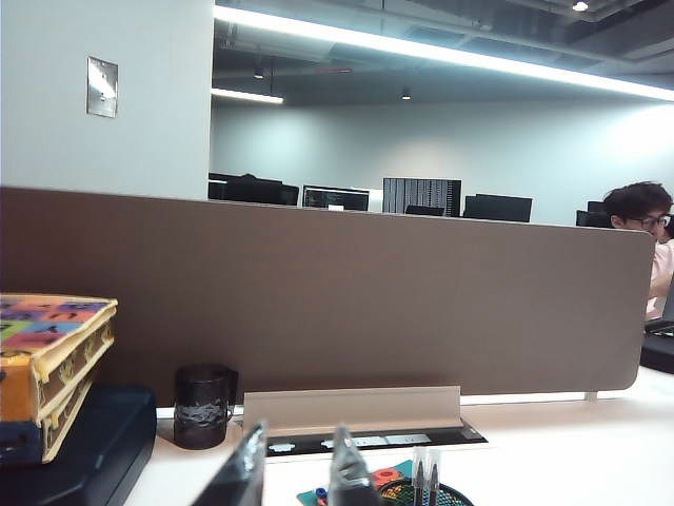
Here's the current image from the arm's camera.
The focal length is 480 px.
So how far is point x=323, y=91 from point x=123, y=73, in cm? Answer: 351.3 centimetres
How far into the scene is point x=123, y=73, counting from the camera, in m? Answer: 2.035 metres
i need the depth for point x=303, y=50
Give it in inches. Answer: 185.0 inches
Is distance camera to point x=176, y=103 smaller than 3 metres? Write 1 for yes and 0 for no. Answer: 1
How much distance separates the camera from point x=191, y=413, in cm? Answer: 66.6 centimetres
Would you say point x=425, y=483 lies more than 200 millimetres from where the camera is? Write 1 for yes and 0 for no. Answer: 1
